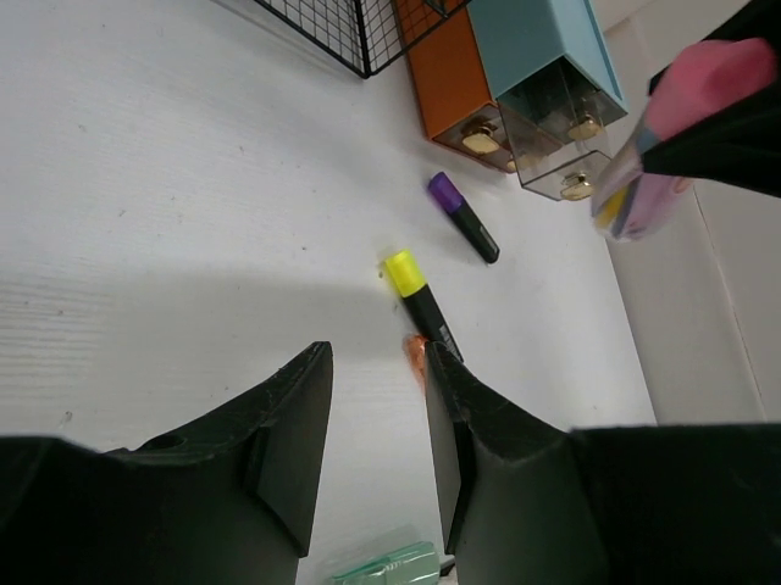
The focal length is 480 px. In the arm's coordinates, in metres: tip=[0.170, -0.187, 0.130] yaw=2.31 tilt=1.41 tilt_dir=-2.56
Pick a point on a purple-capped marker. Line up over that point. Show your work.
Purple-capped marker: pixel (443, 189)
Where the gripper would land: (194, 416)
Error right in the picture: about 0.185 m
Error up in the picture: about 0.232 m
Picture right, in the arm's axes = (cos(yaw), sin(yaw)) = (cos(2.31), sin(2.31)) = (-0.674, 0.739)
Picture up, in the arm's axes = (-sin(yaw), cos(yaw)) = (-0.739, -0.674)
Move = error right * picture right + error up * picture up = 0.185 * (-0.674, 0.739) + 0.232 * (-0.739, -0.674) = (-0.296, -0.020) m
New position = tip + move = (0.170, -0.187) + (-0.296, -0.020) = (-0.126, -0.207) m
Distance to move = sqrt((-0.296)^2 + (-0.020)^2) = 0.297 m
Lined up before moving (within 0.02 m)? 0.297 >= 0.02, so no
